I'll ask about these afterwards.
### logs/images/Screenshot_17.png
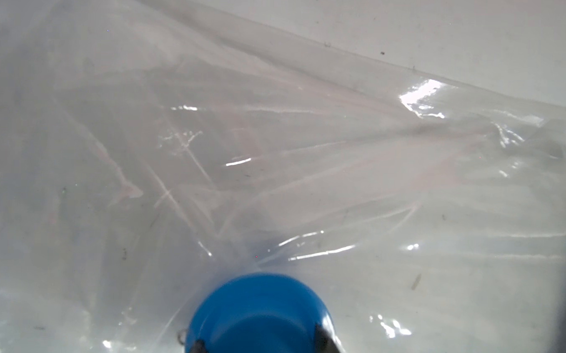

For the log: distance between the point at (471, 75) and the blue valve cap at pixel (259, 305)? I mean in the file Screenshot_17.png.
138 millimetres
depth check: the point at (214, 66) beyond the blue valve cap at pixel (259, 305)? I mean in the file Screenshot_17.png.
yes
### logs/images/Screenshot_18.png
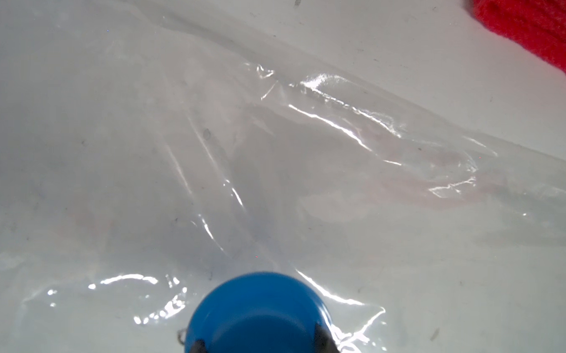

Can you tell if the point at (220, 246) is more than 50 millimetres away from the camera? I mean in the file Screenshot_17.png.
yes
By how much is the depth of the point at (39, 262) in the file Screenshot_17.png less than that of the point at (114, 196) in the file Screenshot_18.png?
39 millimetres
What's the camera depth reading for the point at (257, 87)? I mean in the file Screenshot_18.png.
162 millimetres
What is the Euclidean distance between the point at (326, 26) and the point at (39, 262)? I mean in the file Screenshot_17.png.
150 millimetres
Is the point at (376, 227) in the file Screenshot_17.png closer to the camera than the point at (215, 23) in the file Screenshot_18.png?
yes
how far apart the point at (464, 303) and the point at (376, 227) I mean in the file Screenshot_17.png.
58 millimetres
